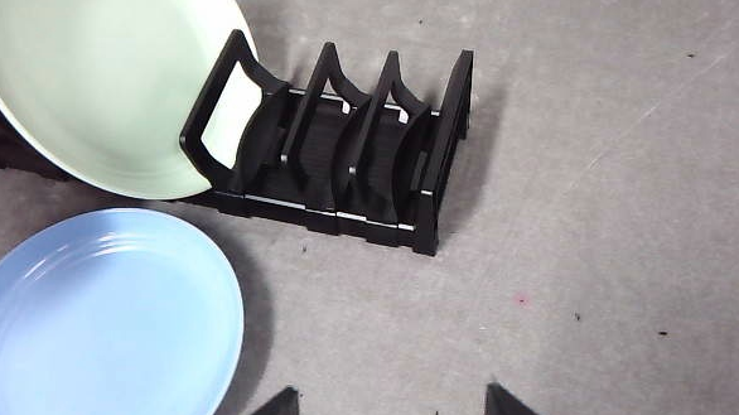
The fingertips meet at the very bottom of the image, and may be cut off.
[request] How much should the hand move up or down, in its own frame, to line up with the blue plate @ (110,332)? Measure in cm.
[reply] For the arm to point straight at the blue plate @ (110,332), its up/down shift in the gripper's own frame is 11.0 centimeters down.
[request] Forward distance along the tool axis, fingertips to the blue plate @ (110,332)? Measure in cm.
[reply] Along where the gripper points, the separation between its tips and the blue plate @ (110,332) is 24.4 centimeters.
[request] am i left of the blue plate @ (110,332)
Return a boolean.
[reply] false
